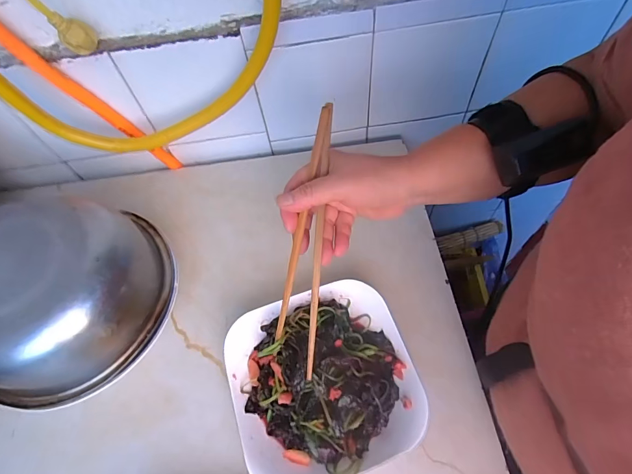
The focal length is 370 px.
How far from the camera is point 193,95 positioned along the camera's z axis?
47.3 centimetres

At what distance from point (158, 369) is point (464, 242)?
668 millimetres

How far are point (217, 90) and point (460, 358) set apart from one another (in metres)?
0.44

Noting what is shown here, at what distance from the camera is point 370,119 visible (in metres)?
0.55

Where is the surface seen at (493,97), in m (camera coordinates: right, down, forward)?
(0.261, -0.204, 0.534)

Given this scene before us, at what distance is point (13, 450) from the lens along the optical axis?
1.263 ft

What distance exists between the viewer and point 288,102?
502 millimetres

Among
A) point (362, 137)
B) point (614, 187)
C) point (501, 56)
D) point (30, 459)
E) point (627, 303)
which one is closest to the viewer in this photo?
point (627, 303)

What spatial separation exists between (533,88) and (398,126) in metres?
0.25

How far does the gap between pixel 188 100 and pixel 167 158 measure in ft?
0.36

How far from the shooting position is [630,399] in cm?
16.9

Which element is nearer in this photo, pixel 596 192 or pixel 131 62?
pixel 596 192

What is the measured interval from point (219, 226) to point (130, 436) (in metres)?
0.26

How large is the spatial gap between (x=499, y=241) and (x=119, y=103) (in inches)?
30.75

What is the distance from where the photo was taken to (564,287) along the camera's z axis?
0.682 feet

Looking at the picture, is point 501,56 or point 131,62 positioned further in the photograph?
point 501,56

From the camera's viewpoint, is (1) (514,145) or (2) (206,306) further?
(2) (206,306)

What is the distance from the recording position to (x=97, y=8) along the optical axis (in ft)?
1.25

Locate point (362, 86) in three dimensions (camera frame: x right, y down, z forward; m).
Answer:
(0.063, -0.205, 0.499)

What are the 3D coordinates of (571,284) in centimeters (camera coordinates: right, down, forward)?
(14.2, 2.7, 20.2)

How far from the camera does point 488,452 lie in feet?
1.17

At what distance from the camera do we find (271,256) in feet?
1.55

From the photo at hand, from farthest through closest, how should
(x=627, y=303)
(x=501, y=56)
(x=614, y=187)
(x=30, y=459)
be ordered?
(x=501, y=56)
(x=30, y=459)
(x=614, y=187)
(x=627, y=303)
